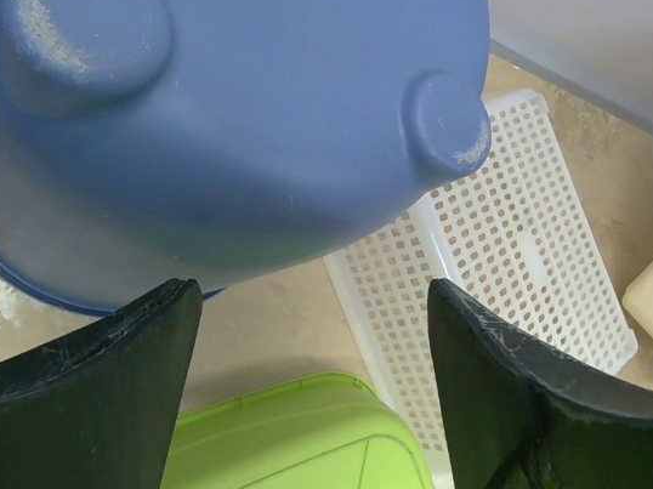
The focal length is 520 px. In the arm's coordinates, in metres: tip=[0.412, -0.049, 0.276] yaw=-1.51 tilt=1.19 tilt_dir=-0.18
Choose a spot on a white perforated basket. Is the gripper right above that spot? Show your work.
White perforated basket: pixel (493, 233)
Spot straight below the gripper: (132, 324)
Error right in the image ≈ 0.251 m
Error up in the image ≈ 0.076 m
Image right, in the arm's axes = (cos(yaw), sin(yaw)) = (cos(-1.51), sin(-1.51)) = (0.061, -0.998)
Image up, in the arm's axes = (-sin(yaw), cos(yaw)) = (0.998, 0.061)
Move = error right · image right + error up · image up = 0.251 · (0.061, -0.998) + 0.076 · (0.998, 0.061) = (0.091, -0.246) m
Goal = tip + move = (0.412, -0.049) + (0.091, -0.246) = (0.503, -0.295) m
Distance to move = √(0.091² + (-0.246)²) = 0.262 m
Lined up (within 0.02 m)? 0.262 ≥ 0.02, so no
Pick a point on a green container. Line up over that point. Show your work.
Green container: pixel (307, 435)
Spot straight below the gripper: (132, 324)
Error right in the image ≈ 0.102 m
Error up in the image ≈ -0.069 m
Image right, in the arm's axes = (cos(yaw), sin(yaw)) = (cos(-1.51), sin(-1.51)) = (0.061, -0.998)
Image up, in the arm's axes = (-sin(yaw), cos(yaw)) = (0.998, 0.061)
Move = error right · image right + error up · image up = 0.102 · (0.061, -0.998) + (-0.069) · (0.998, 0.061) = (-0.063, -0.106) m
Goal = tip + move = (0.412, -0.049) + (-0.063, -0.106) = (0.349, -0.155) m
Distance to move = √((-0.063)² + (-0.106)²) = 0.123 m
Already lined up (within 0.02 m)? 0.123 ≥ 0.02, so no
